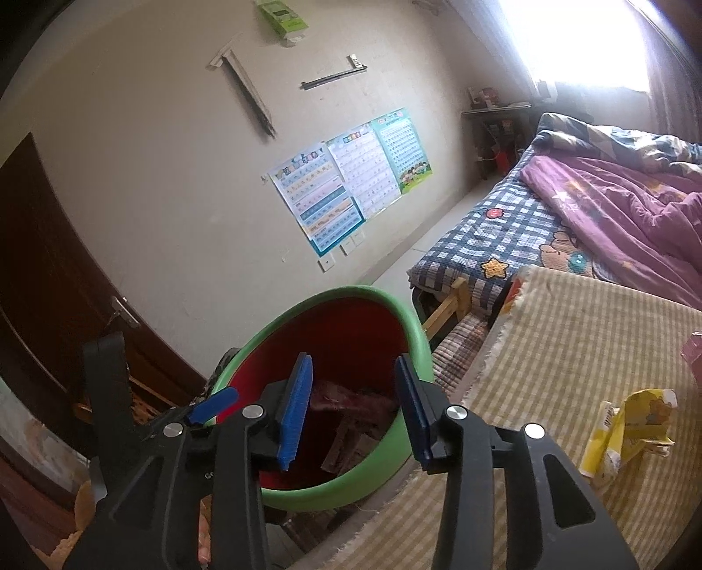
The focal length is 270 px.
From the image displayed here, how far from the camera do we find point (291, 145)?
1.276 metres

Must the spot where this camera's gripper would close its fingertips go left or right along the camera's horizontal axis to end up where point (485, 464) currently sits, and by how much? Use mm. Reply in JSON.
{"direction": "right", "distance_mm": 33}

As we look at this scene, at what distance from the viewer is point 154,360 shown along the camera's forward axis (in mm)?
1046

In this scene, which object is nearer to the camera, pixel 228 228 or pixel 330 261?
pixel 228 228

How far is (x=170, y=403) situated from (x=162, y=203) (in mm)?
895

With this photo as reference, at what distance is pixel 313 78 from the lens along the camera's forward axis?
1194 millimetres

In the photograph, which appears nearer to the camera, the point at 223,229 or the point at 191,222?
the point at 191,222

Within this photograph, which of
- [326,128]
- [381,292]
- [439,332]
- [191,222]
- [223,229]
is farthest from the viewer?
[326,128]

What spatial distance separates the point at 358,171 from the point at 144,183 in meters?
1.234

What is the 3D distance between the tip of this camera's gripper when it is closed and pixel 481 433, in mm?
74

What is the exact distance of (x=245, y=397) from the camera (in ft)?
0.997

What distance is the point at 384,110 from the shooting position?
1.526 m

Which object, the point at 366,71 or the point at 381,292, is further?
the point at 366,71

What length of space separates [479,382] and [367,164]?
5.409 ft

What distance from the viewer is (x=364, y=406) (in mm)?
331

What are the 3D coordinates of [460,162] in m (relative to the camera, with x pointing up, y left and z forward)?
(1.211, -0.983, 2.097)

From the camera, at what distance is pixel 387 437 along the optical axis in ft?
0.530

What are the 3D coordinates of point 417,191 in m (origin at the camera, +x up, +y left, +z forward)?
(0.785, -0.494, 1.885)

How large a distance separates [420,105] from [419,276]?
5.382 feet

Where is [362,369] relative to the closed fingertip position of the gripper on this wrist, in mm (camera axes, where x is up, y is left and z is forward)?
(-61, -13, 219)

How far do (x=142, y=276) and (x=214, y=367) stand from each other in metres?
0.646

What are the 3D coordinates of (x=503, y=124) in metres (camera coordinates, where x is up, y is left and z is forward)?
(1.658, -1.465, 1.909)

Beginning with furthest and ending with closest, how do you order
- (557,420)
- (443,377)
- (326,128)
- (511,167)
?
(511,167), (326,128), (443,377), (557,420)

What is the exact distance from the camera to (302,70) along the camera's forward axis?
1142 millimetres

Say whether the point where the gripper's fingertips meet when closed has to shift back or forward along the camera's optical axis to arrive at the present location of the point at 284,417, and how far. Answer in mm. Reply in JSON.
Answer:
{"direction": "back", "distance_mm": 52}

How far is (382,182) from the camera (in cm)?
168.4

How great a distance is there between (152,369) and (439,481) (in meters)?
1.390
